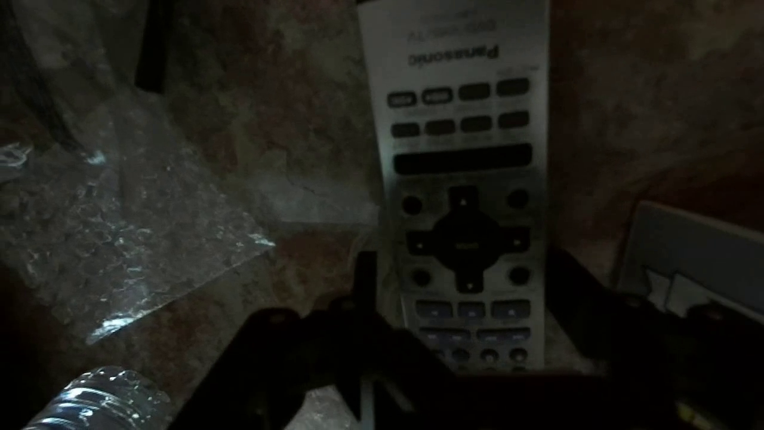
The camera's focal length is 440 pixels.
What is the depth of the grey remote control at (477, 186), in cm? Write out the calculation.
Real span ≈ 5.1 cm
Endpoints: (382, 186), (546, 186)
Apparent span = 546 − 382 = 164 px
Distance = focal length × real span / apparent span = 440 × 5.1 / 164 = 13.7 cm
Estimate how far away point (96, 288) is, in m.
0.220
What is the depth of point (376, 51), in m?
0.126
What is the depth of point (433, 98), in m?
0.129
